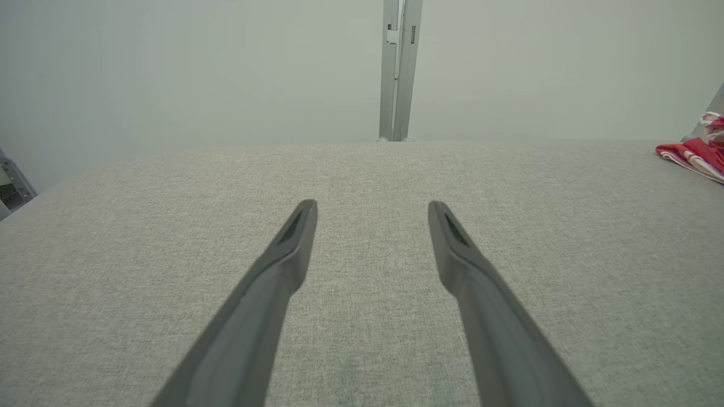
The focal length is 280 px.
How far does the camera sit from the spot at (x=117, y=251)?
Looks like 22.6 cm.
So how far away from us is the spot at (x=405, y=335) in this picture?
Estimated at 17.0 cm.
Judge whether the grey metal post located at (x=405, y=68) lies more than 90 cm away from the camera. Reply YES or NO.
NO
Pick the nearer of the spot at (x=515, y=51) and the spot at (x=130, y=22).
The closer one is the spot at (x=130, y=22).
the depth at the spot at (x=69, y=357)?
Roughly 15.7 cm from the viewpoint.
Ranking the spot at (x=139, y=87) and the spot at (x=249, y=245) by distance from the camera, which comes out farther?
The spot at (x=139, y=87), I'd say.
